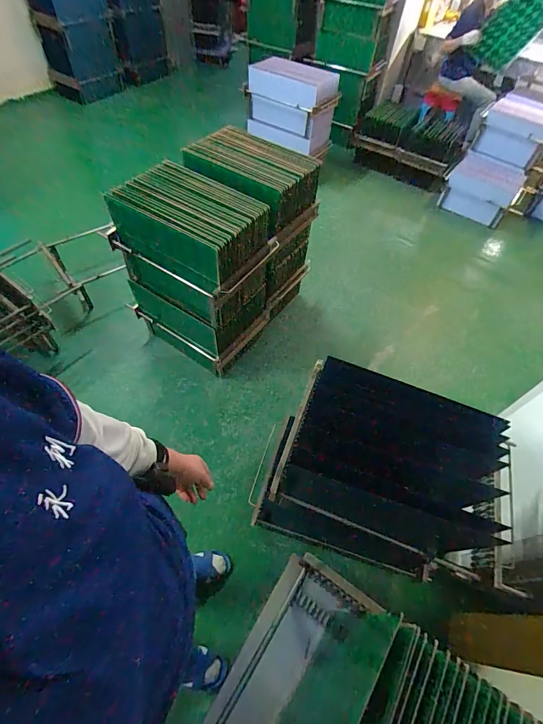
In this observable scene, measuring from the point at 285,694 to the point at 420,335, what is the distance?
6.146 ft

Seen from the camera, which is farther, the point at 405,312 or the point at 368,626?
the point at 405,312

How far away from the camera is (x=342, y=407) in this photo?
1001 millimetres

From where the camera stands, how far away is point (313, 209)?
1747 millimetres

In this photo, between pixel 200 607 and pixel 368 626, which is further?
pixel 200 607

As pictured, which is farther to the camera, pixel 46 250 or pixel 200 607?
pixel 46 250

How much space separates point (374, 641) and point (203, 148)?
6.127 feet

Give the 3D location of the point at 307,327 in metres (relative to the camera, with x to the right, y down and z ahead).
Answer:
(0.219, -0.209, 2.117)

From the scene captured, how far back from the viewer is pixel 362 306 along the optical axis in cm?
222.5

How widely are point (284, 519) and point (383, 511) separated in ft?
1.710

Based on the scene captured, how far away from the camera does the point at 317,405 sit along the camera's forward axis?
101.7 centimetres

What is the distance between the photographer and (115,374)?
1.806 meters

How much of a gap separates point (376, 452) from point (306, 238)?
1290mm

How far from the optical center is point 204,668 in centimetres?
116.4

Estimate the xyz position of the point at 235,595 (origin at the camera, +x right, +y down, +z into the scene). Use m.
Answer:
(-0.134, 0.865, 1.290)

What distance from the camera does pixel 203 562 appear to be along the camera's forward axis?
1.359 meters

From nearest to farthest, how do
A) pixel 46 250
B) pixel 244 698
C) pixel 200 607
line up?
pixel 244 698, pixel 200 607, pixel 46 250

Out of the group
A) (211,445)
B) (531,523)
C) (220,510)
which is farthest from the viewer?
(211,445)

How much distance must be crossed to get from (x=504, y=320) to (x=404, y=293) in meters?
0.648

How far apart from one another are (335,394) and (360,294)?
4.738ft

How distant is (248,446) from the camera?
164.6cm

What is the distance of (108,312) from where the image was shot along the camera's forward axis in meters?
2.035

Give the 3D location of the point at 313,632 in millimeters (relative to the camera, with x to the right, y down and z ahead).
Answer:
(102, 649, 836)
